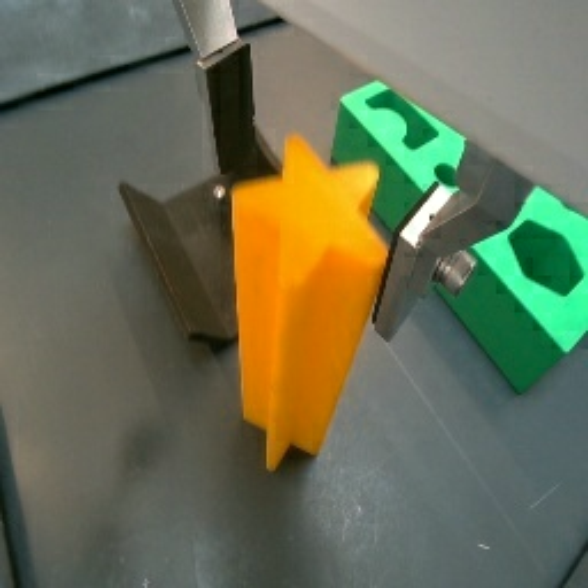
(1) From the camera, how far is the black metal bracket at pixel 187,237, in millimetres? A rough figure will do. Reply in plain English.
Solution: 292 mm, roughly.
